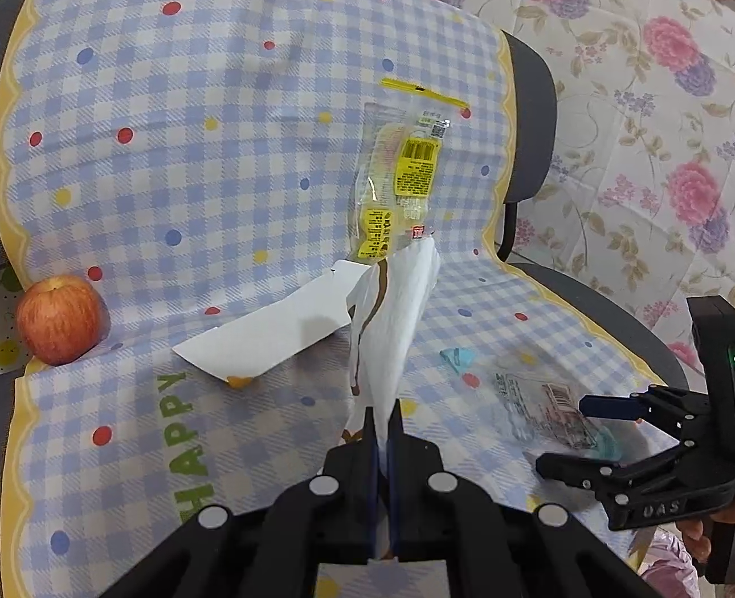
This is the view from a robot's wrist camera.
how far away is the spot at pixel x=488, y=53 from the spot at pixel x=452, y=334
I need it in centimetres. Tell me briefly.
37.3 cm or so.

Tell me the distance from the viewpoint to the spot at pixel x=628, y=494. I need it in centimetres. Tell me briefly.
11.6 cm from the camera.

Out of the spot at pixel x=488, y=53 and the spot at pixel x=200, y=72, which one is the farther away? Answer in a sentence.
The spot at pixel x=488, y=53 is deeper.

